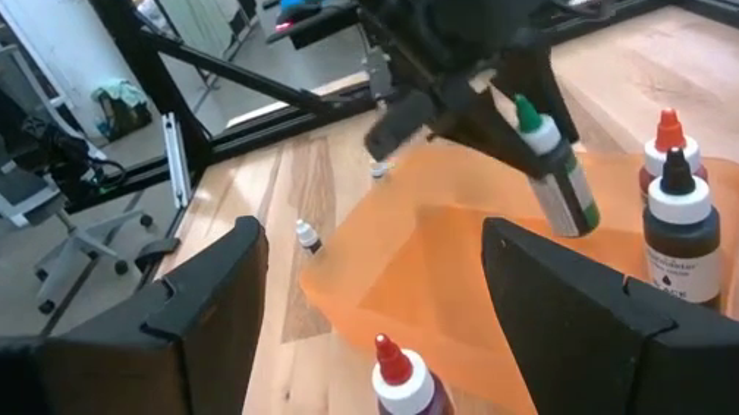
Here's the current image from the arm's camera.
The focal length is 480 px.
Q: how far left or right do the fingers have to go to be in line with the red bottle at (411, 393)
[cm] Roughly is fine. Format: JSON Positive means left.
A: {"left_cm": -3}
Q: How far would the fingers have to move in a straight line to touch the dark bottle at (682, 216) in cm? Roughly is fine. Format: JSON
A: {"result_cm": 23}
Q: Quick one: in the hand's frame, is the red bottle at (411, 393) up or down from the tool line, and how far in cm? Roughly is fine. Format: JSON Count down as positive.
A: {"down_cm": 12}
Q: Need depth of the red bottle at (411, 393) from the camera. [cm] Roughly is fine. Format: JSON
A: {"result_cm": 22}
